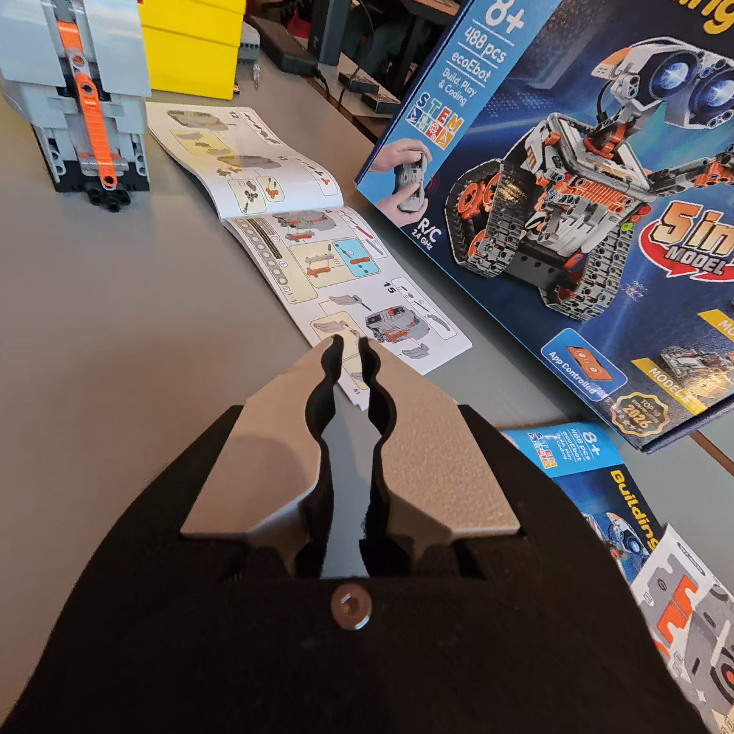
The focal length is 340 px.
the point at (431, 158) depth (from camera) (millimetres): 283
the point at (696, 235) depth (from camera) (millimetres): 212
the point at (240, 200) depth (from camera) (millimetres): 271
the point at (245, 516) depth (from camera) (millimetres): 66
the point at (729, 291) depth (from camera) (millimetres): 208
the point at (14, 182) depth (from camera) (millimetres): 217
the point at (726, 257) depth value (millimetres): 207
